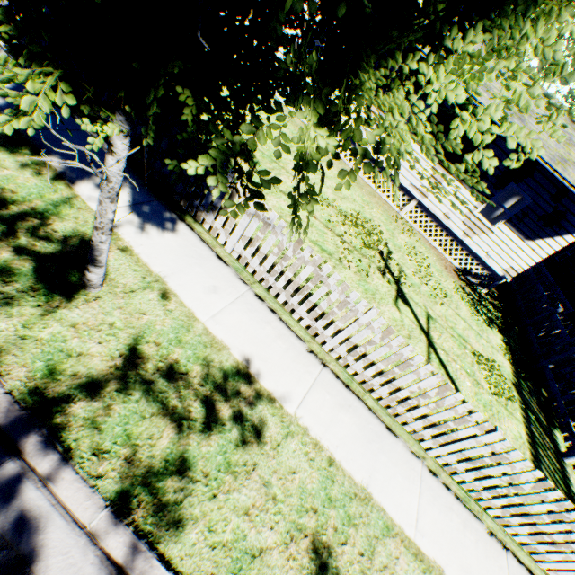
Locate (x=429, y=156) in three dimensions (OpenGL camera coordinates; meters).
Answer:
(0.62, 0.57, -1.26)

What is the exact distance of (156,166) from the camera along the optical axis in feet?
17.1

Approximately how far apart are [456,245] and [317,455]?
15646 mm

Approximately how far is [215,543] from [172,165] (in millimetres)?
3251

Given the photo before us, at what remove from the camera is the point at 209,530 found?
2691mm

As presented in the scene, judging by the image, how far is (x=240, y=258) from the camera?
5395mm

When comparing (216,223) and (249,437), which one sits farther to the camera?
(216,223)

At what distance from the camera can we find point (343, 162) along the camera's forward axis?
13.4 m

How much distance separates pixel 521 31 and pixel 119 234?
177 inches

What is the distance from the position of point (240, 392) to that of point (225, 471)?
2.88 feet

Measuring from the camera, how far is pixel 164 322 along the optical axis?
12.1 ft

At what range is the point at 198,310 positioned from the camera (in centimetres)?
408

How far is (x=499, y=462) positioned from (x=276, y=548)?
18.4ft

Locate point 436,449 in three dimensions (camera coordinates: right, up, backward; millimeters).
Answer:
(2493, -2719, -4820)

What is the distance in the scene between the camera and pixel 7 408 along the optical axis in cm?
245

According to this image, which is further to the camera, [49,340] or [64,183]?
[64,183]

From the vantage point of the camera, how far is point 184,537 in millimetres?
2566

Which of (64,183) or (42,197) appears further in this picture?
(64,183)

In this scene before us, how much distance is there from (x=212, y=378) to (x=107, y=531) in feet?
5.25

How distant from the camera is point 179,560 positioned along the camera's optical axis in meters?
2.46

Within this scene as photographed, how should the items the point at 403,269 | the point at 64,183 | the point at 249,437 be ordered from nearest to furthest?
1. the point at 249,437
2. the point at 64,183
3. the point at 403,269

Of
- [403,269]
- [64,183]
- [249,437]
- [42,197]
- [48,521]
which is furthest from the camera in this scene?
[403,269]

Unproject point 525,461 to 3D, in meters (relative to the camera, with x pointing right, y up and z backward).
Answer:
(3.43, -2.51, -4.15)
